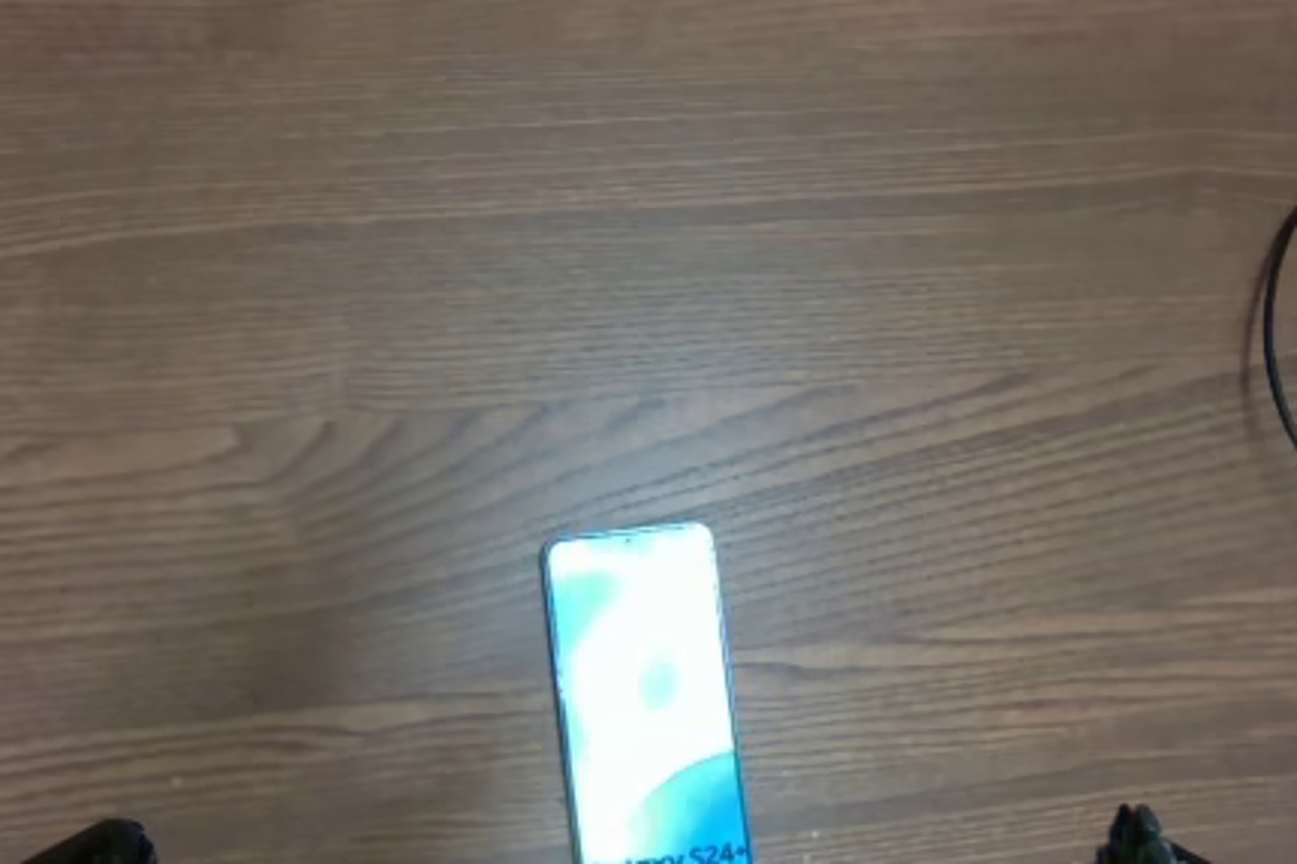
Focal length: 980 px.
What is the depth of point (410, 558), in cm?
42.5
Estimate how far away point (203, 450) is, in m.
0.416
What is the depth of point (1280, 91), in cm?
52.7
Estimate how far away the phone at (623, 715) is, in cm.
43.2
